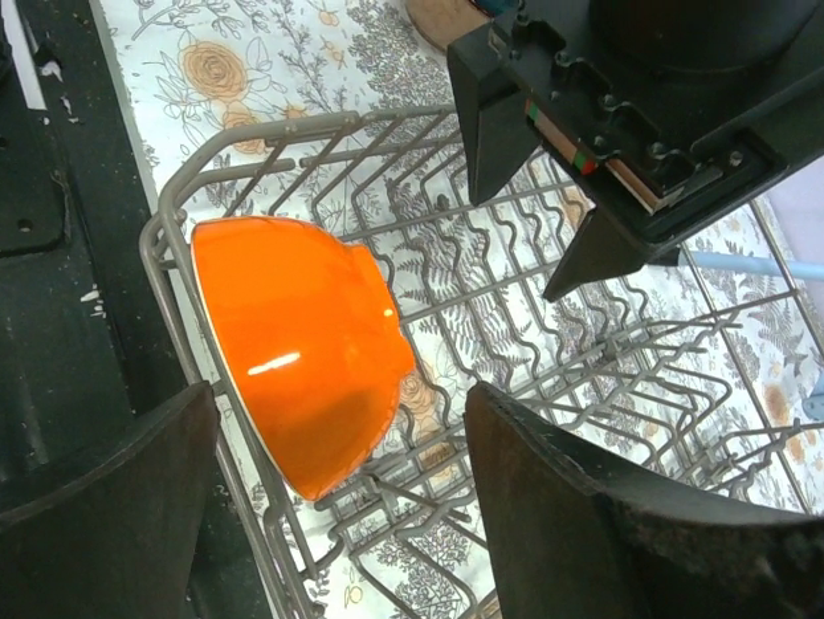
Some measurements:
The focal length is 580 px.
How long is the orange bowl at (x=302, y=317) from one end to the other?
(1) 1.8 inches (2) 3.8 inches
2
